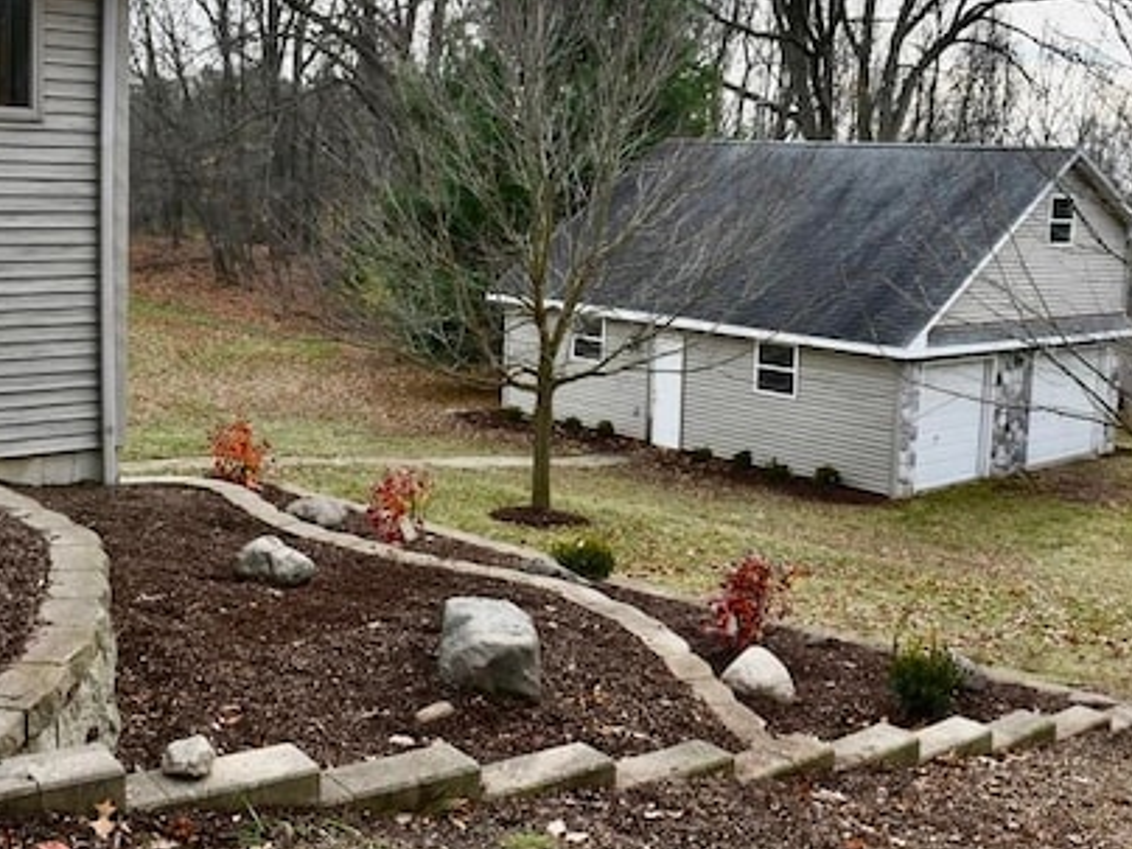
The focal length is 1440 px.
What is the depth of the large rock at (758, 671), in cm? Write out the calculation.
Endpoints: (736, 655), (790, 703)
Physical size ≈ 35.9 cm
Size in the image = √((790 - 736)² + (703 - 655)²) = 72 px
Depth = focal length × physical size / size in the image = 1440 × 35.9 / 72 = 718.0 cm
